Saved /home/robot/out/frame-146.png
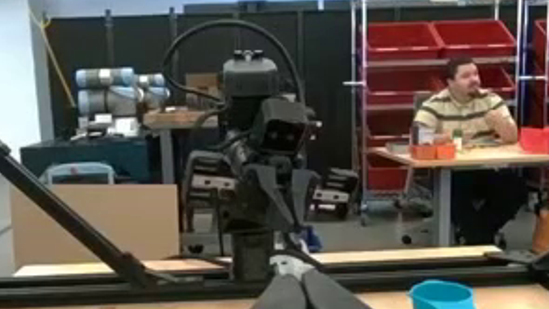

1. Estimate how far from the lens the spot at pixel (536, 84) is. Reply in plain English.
The camera depth at the spot at pixel (536, 84) is 424 centimeters.
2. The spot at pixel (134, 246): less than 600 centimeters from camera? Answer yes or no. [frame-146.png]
Yes.
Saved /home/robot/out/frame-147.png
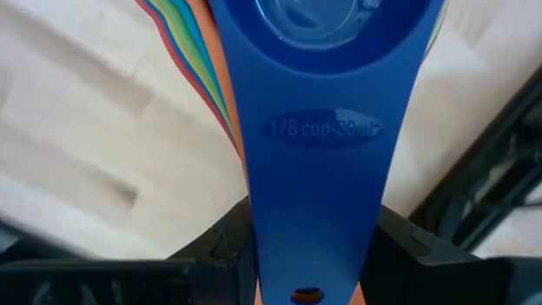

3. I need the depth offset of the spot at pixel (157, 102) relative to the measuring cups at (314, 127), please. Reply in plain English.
The spot at pixel (157, 102) is farther from the camera than the measuring cups at (314, 127) by 19 centimeters.
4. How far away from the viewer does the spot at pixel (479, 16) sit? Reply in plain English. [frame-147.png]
The spot at pixel (479, 16) has a depth from the camera of 24 centimeters.
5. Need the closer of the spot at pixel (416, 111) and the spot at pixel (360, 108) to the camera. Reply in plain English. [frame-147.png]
Weighing the spot at pixel (416, 111) against the spot at pixel (360, 108) for camera distance, the nearer is the spot at pixel (360, 108).
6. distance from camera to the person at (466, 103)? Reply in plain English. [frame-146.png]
The person at (466, 103) sits 341 centimeters from the camera.
